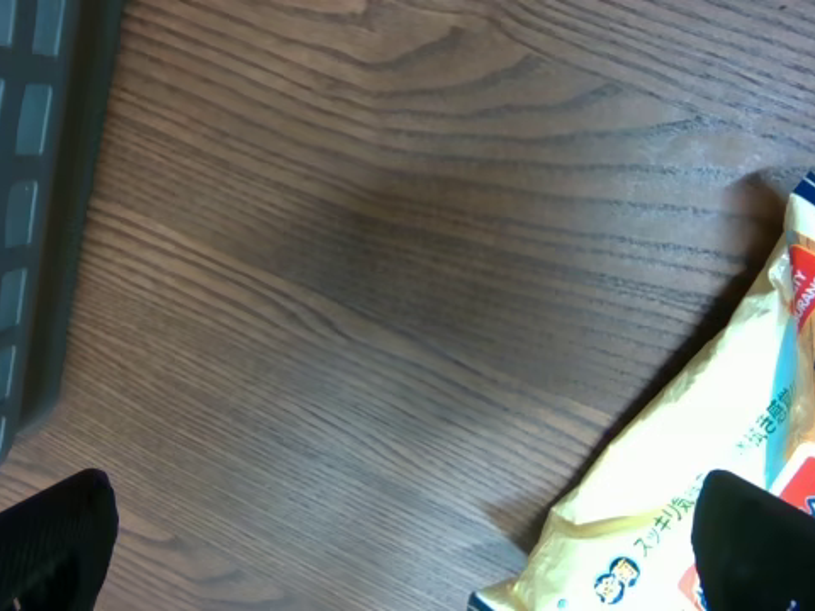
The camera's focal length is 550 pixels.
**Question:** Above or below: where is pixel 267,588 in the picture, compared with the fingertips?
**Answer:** Pixel 267,588 appears below the fingertips in the picture.

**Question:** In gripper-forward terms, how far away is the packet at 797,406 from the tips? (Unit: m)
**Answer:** Along the gripper's pointing direction, the packet at 797,406 lies ahead of the fingertips by 0.09 metres.

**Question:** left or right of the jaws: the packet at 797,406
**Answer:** To line up with the packet at 797,406, the gripper must shift right.

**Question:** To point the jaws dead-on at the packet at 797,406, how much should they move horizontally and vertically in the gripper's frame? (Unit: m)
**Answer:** Aligning the claw with the packet at 797,406 in the tool frame takes 0.15 metres right and 0.05 metres down.

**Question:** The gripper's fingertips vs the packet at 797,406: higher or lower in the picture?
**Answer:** In the picture, the gripper's fingertips appear lower than the packet at 797,406.

